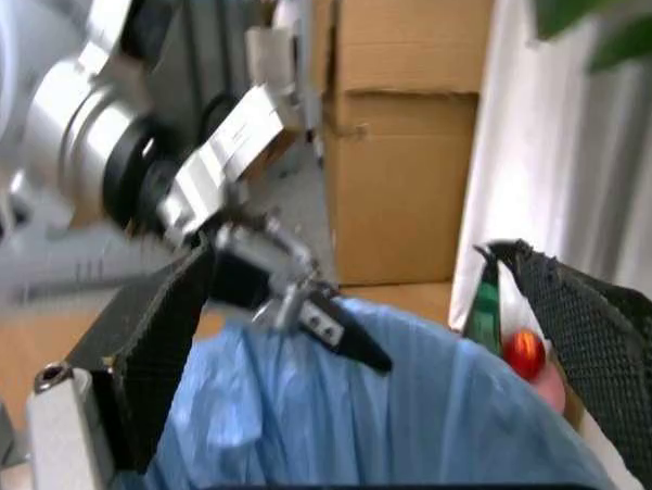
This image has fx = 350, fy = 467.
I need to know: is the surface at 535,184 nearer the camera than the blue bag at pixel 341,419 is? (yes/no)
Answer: no
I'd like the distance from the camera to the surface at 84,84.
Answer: 22.0 cm
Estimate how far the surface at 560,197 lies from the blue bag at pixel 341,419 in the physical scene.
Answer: 58.8 cm
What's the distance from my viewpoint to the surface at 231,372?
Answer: 22.5 cm
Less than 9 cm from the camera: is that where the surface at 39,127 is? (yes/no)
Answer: no
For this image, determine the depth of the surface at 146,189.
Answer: 22.5 cm
